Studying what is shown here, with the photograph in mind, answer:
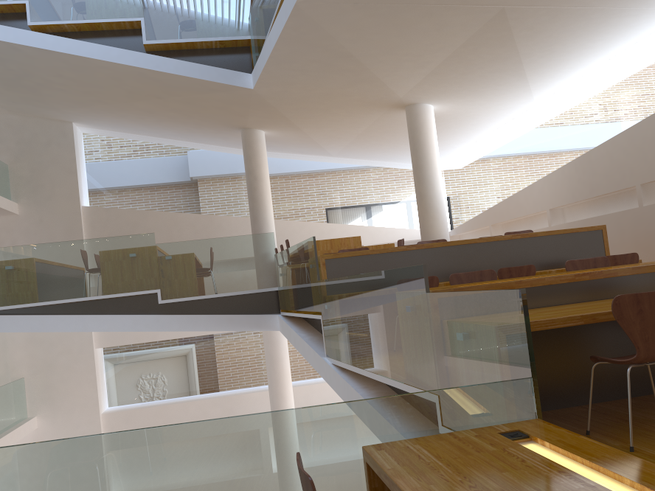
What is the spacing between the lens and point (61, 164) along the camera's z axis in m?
12.9

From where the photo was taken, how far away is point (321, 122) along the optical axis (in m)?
11.1

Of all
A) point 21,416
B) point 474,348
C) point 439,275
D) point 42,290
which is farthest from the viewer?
point 21,416

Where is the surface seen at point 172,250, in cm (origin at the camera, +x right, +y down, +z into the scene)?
(-211, 7, 889)

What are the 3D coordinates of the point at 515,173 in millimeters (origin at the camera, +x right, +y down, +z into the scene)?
(3183, -1219, 11065)

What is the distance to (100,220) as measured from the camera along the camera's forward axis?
43.0 ft

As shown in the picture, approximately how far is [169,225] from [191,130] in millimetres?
2059

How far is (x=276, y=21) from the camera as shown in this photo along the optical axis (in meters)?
7.12

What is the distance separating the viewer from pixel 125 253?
346 inches

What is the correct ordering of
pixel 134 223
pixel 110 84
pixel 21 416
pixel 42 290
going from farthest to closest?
pixel 134 223 → pixel 21 416 → pixel 110 84 → pixel 42 290

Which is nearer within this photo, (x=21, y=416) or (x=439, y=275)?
(x=439, y=275)

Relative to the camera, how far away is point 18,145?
42.2 feet

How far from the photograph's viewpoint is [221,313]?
9191 millimetres

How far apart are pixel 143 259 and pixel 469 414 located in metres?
6.85

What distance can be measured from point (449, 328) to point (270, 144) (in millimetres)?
10035

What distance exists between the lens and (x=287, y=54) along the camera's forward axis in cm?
768

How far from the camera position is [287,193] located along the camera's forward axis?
550 inches

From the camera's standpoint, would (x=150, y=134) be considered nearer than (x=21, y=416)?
No

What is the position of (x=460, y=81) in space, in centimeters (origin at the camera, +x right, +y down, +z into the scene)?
(178, -220, 876)

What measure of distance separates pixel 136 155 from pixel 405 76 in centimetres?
705

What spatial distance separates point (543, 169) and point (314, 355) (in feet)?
17.3

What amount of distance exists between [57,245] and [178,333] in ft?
15.9

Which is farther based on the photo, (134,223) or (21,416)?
(134,223)
